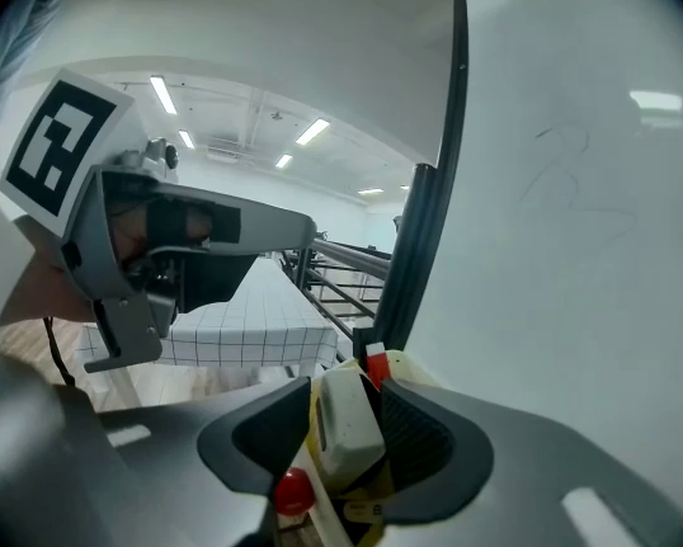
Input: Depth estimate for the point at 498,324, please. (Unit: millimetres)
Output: 96
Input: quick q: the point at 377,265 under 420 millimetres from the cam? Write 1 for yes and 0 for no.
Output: 0
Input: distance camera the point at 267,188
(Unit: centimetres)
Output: 551.1
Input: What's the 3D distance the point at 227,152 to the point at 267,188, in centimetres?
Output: 163.8
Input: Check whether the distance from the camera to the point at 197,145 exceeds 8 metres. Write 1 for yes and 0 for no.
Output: 0
